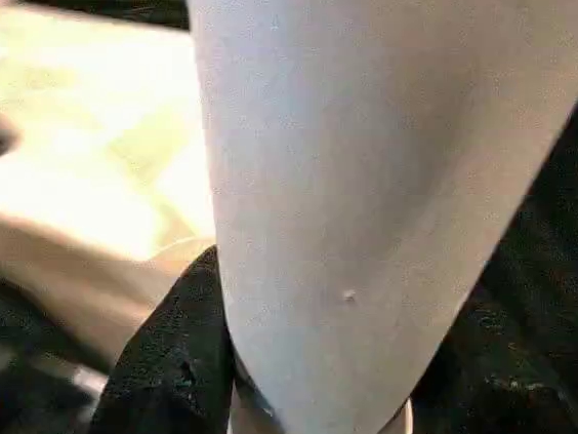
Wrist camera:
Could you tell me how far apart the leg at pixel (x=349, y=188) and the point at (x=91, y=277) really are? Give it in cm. Approximately 16.8 centimetres
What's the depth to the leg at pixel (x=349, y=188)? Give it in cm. Approximately 5.0 centimetres
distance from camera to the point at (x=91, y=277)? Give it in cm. Approximately 18.3 centimetres
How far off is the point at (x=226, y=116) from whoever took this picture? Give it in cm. Approximately 5.2 centimetres
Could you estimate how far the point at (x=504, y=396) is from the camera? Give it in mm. Approximately 63 millimetres
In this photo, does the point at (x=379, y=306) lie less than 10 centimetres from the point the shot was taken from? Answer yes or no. Yes
